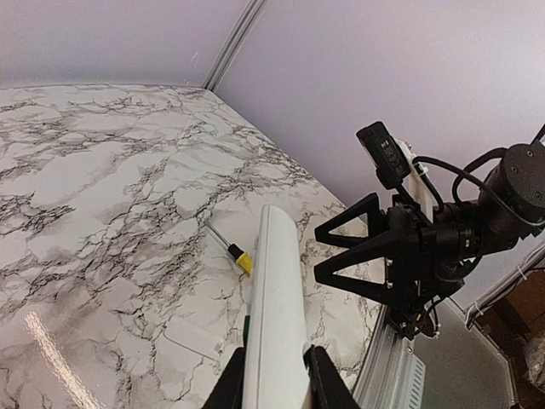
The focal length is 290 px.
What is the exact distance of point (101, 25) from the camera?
1.383 ft

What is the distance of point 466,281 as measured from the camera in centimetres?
64.0

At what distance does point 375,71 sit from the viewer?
61.9 centimetres

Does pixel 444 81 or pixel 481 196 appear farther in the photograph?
pixel 444 81

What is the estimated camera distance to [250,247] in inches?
15.85

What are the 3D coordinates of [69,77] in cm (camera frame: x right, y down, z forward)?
(-43.2, -27.6, 44.4)

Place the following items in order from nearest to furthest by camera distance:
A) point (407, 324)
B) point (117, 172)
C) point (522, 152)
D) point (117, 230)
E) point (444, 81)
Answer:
point (522, 152)
point (117, 230)
point (117, 172)
point (407, 324)
point (444, 81)

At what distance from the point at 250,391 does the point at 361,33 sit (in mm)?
759

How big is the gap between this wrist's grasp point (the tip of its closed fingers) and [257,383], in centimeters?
3.3

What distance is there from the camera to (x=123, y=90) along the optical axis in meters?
0.526

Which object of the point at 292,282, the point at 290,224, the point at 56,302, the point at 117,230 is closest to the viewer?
the point at 292,282

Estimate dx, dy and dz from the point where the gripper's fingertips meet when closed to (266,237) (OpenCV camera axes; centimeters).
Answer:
(-0.6, -4.2, 2.7)

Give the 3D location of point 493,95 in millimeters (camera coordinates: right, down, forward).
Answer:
(500, -267, 501)

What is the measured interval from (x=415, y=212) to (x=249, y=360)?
208 mm

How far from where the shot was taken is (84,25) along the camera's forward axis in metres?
0.390

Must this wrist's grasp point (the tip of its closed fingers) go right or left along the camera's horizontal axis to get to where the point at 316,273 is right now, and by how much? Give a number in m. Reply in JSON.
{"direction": "right", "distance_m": 0.031}

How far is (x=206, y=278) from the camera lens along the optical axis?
12.61 inches

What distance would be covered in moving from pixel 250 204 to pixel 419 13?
1.986 ft

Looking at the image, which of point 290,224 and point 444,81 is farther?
point 444,81

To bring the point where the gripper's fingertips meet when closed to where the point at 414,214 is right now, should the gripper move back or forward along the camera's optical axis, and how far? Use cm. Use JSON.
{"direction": "forward", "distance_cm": 13.5}

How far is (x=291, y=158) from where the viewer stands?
782 mm

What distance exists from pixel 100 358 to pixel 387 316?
42.7 centimetres

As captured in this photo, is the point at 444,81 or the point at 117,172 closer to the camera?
the point at 117,172

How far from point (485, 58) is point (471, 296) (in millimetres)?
610

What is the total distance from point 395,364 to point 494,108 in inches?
23.12

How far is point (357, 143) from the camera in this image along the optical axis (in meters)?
0.692

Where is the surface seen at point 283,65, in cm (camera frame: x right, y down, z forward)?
(1.5, -39.8, 72.2)
